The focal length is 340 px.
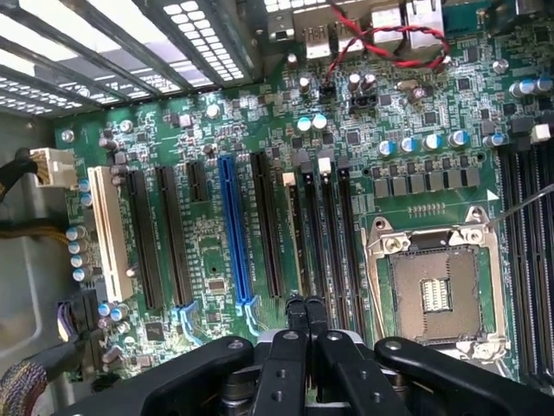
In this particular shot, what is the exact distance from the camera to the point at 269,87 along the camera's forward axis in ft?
0.687

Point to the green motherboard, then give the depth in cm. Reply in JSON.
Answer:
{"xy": [209, 287], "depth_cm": 22.3}

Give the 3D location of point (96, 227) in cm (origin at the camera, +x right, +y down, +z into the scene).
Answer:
(-12.0, 1.0, 22.5)

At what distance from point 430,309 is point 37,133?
0.902 ft

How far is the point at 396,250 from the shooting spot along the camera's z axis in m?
0.203

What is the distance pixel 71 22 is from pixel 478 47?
0.206 m

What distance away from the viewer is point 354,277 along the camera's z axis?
20.9 centimetres

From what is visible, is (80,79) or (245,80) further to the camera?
(245,80)

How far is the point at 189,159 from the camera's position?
21.8 cm

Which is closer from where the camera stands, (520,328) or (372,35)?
(372,35)

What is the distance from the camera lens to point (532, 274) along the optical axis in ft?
0.649

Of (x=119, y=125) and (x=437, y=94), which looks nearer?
(x=437, y=94)

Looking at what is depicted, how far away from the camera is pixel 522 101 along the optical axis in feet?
0.638

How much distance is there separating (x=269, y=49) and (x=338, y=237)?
0.119m

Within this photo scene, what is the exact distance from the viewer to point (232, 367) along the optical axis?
9.5 centimetres

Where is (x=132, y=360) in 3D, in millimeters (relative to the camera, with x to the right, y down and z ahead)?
(-99, 102, 232)

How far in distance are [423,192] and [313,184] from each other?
0.066 m

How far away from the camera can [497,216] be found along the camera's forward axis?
199 millimetres
